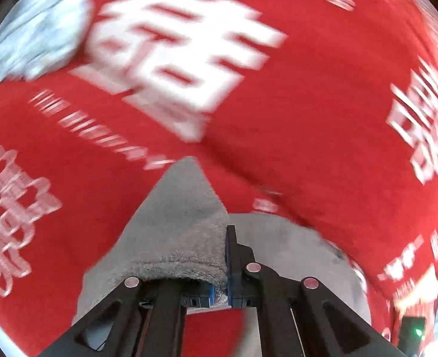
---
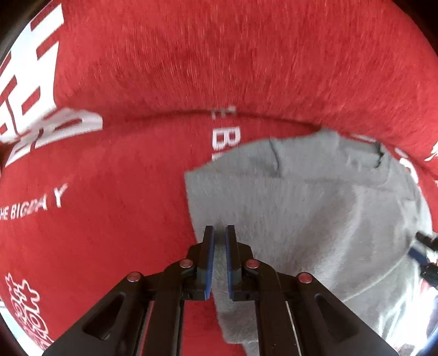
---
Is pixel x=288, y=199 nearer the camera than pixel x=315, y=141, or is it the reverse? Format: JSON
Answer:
{"value": "pixel x=288, y=199"}
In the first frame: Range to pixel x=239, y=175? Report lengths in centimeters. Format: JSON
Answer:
{"value_cm": 33.0}
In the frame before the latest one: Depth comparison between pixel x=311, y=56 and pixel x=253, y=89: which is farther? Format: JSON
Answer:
{"value": "pixel x=253, y=89"}
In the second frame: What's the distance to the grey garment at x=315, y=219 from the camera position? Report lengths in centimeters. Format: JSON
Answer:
{"value_cm": 14.6}
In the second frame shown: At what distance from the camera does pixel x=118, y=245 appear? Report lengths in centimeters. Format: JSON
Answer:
{"value_cm": 14.0}
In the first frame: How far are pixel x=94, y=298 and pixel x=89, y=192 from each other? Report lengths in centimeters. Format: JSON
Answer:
{"value_cm": 11.7}
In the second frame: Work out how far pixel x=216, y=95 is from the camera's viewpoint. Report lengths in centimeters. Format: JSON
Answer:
{"value_cm": 15.8}
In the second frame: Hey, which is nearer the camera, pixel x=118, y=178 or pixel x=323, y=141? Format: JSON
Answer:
{"value": "pixel x=118, y=178"}
